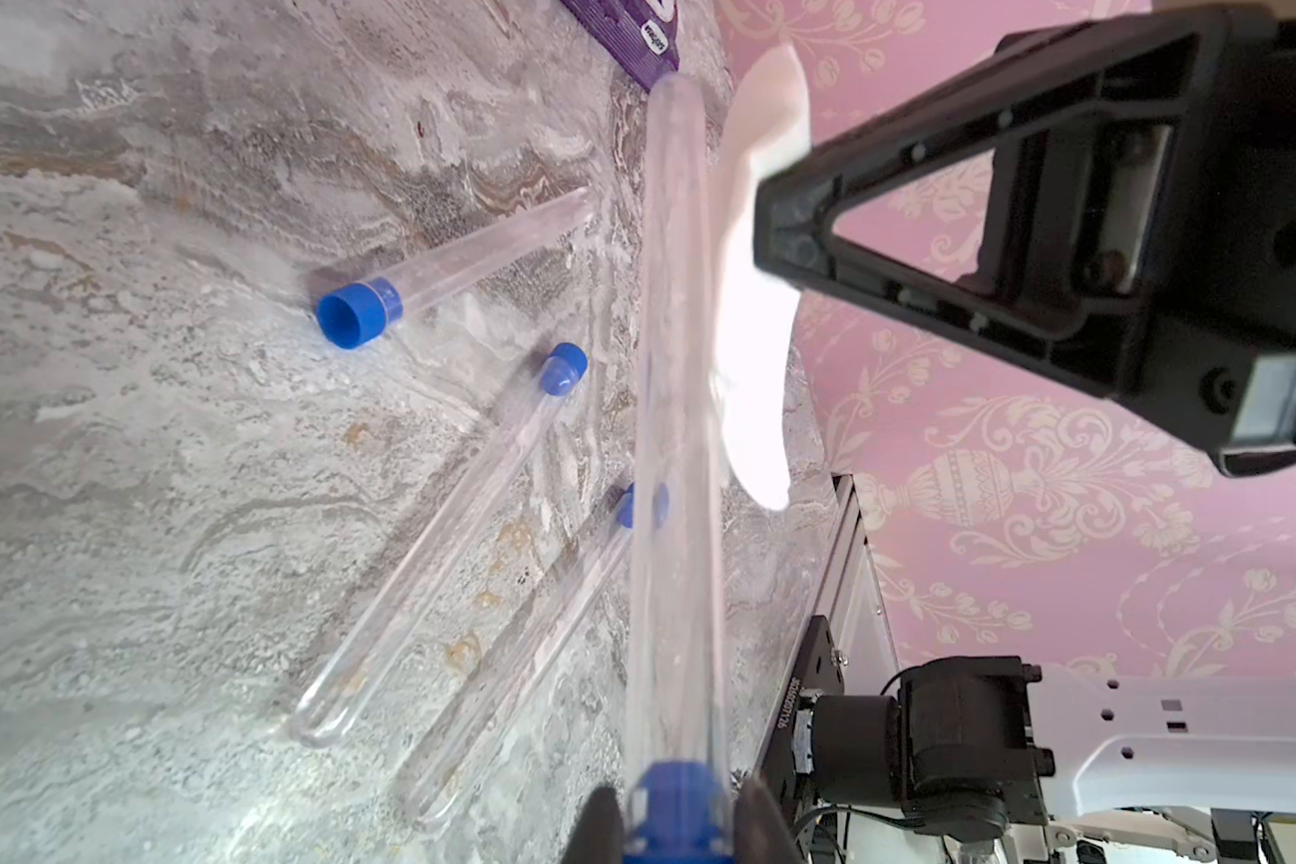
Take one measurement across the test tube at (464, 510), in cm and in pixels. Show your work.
True span ≈ 15.6 cm
Opposite edges: (306, 742), (577, 346)
Span in pixels = √((577 - 306)² + (742 - 346)²) = 480 px
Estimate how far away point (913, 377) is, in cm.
66.5
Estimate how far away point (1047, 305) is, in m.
0.140
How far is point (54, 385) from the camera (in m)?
0.134
